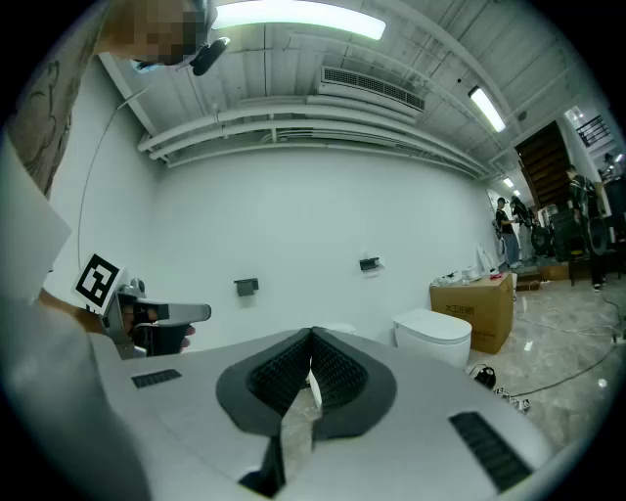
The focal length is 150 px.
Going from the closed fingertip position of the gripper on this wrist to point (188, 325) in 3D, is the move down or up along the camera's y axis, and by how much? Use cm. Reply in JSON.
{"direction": "down", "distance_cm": 6.1}

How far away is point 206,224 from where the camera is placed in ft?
4.154

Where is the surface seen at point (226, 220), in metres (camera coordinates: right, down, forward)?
(-0.838, -0.300, 1.305)

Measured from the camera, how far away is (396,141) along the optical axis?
171.2cm

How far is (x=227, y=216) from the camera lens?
4.310 ft

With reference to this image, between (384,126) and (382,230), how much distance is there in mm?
1382

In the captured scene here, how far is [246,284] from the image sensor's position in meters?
1.126

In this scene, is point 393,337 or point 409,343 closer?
point 409,343

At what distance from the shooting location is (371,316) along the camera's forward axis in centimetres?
132.4

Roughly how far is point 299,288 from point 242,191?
44.86 inches

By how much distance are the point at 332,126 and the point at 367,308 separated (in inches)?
78.43

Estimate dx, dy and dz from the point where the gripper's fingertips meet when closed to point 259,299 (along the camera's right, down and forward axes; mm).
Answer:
(-452, 369, 1105)

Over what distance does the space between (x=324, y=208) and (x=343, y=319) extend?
1.099 metres

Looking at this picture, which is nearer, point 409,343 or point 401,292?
point 409,343

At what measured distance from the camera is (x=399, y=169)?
1.815m

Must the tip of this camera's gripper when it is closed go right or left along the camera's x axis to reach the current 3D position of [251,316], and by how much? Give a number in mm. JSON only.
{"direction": "left", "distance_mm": 520}

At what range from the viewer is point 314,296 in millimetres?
1287

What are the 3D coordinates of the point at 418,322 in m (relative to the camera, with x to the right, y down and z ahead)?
(0.914, 0.615, 1.046)

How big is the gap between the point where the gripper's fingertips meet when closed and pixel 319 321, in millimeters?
1280

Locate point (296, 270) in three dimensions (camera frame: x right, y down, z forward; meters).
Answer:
(-0.140, 0.172, 1.311)

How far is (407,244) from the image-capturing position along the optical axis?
1.555 metres

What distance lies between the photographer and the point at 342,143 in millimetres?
1656

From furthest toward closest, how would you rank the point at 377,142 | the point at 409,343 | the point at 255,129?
1. the point at 377,142
2. the point at 255,129
3. the point at 409,343

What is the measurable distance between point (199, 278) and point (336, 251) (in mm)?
1327

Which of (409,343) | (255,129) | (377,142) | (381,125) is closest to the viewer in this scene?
(409,343)

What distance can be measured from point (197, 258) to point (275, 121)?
1.587 meters

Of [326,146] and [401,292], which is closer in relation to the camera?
[401,292]
